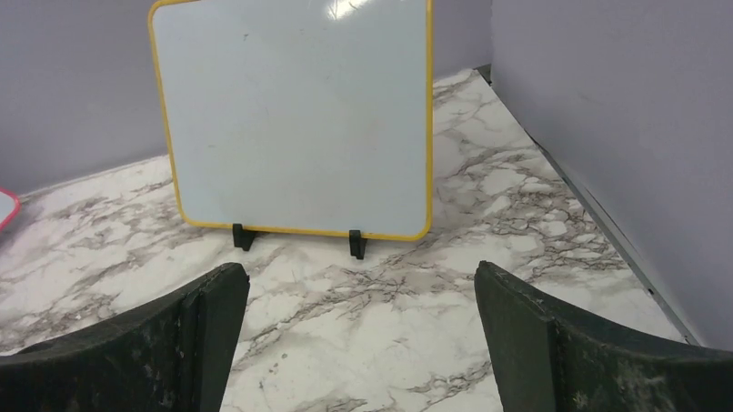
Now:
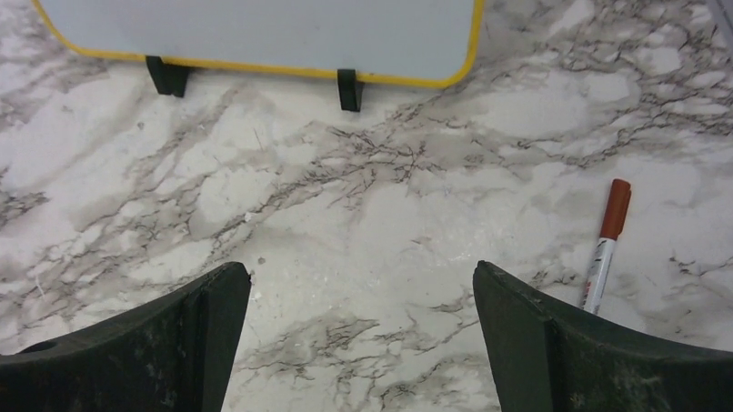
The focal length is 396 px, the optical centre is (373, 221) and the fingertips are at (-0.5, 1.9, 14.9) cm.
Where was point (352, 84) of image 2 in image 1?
[358, 239]
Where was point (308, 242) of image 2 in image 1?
[320, 342]
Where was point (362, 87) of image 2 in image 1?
[365, 244]
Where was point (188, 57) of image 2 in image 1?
[258, 225]
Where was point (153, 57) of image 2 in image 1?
[237, 224]
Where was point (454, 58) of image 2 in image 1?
[419, 222]
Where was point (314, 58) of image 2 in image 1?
[336, 225]
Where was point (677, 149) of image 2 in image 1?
[573, 279]
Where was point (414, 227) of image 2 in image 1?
[396, 332]
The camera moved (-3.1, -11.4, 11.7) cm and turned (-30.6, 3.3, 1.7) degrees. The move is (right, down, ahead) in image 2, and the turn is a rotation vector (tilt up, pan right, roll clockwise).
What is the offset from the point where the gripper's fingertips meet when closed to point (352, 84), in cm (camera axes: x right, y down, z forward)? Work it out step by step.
Same point in image 1: (358, 239)
Lens distortion: small
With the camera's turn undone = (358, 239) rotated by (30.6, -3.3, -1.7) degrees = (328, 11)
Shift in y = 11 − 84 = -73 px
Pixels from centre = 11 − 221 = -210 px
Depth = (focal length × move down − pixels from centre × move ahead) ÷ shift = (396 × (-11.4) − (-210) × 11.7) ÷ (-73) = (-4514.4 − (-2457)) ÷ (-73) = -2057.4 ÷ (-73) = 28.2 cm
Right of the camera = (x − centre x) × depth ÷ focal length = (352 − 373) × 28.2 ÷ 396 = -1.5 cm
Down from the camera = (y − centre y) × depth ÷ focal length = (84 − 221) × 28.2 ÷ 396 = -9.8 cm
Offset = (right, down, depth) − fingertips = (-1.5, -9.8, 28.2) − (-0.5, 1.9, 14.9) = (-1.0, -11.7, 13.3) cm
If I closed now, would that point be between the fingertips? no
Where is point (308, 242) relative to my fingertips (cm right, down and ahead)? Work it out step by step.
Same point in image 1: (320, 342)
Lens distortion: small
With the camera's turn undone = (320, 342) rotated by (30.6, -3.3, -1.7) degrees = (298, 127)
Shift in y = 127 − 242 = -115 px
Pixels from centre = 127 − 221 = -94 px
Depth = (focal length × move down − pixels from centre × move ahead) ÷ shift = (396 × (-11.4) − (-94) × 11.7) ÷ (-115) = (-4514.4 − (-1099.8)) ÷ (-115) = -3414.6 ÷ (-115) = 29.7 cm
Right of the camera = (x − centre x) × depth ÷ focal length = (308 − 373) × 29.7 ÷ 396 = -4.9 cm
Down from the camera = (y − centre y) × depth ÷ focal length = (242 − 221) × 29.7 ÷ 396 = 1.6 cm
Offset = (right, down, depth) − fingertips = (-4.9, 1.6, 29.7) − (-0.5, 1.9, 14.9) = (-4.4, -0.3, 14.8) cm
If I closed now, would that point be between the fingertips? no
